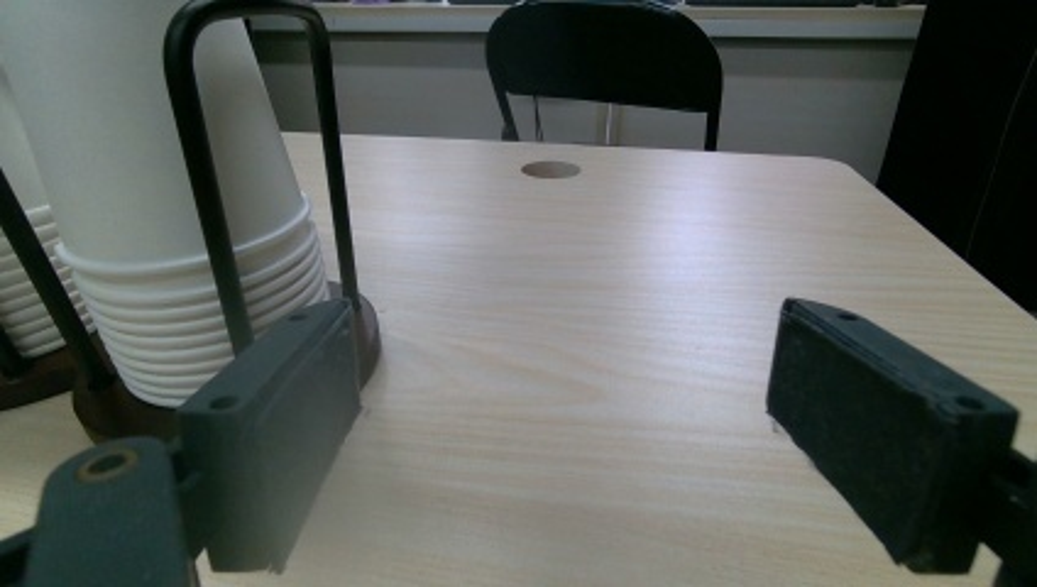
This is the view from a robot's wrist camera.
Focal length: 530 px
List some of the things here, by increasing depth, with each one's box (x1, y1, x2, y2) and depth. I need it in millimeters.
1. black metal cup holder: [164, 0, 382, 384]; 125 mm
2. white paper cup: [0, 0, 301, 264]; 130 mm
3. black metal cup holder: [0, 169, 117, 408]; 193 mm
4. black folding chair: [487, 0, 724, 152]; 901 mm

